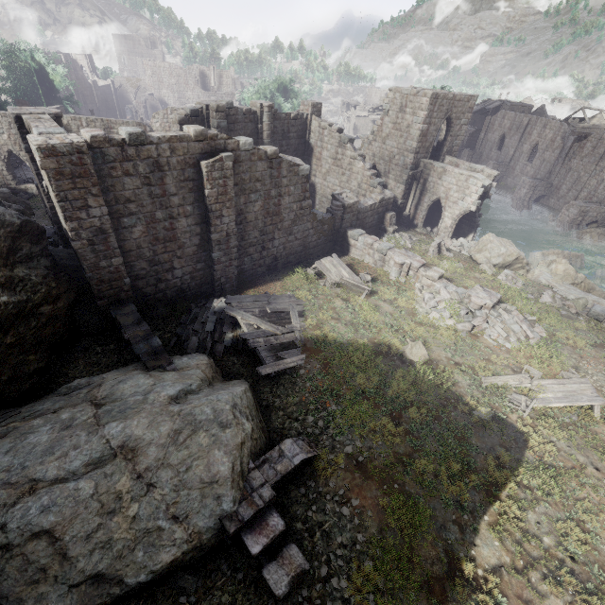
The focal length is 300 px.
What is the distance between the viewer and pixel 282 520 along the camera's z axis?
23.1ft

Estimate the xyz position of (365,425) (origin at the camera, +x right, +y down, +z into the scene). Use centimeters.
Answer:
(206, 404, 991)

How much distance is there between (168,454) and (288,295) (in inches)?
371

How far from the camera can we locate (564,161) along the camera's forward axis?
4053cm

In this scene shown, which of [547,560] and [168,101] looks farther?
[168,101]

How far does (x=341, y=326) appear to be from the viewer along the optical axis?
14.3m

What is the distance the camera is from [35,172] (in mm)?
12336

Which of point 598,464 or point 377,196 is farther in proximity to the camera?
point 377,196

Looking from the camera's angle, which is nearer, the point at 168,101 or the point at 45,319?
the point at 45,319

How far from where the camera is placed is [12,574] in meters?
5.95

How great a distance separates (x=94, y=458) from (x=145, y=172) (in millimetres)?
9309

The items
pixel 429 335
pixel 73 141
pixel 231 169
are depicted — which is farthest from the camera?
pixel 429 335

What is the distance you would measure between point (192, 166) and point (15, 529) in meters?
11.7

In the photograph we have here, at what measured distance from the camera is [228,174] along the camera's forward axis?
1280 cm

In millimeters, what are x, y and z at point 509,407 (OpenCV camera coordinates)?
(7394, 3773, 10828)

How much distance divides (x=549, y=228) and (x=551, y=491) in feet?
131

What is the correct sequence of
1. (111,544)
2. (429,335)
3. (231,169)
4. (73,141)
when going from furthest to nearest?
1. (429,335)
2. (231,169)
3. (73,141)
4. (111,544)

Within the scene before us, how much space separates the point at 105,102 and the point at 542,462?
310 ft

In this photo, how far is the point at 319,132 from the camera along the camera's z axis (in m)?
25.2

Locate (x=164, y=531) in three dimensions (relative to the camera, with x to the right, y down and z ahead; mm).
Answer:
(-2995, 4991, 6586)

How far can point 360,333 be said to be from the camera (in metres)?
13.9

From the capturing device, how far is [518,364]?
41.6ft

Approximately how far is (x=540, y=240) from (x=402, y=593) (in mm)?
39830
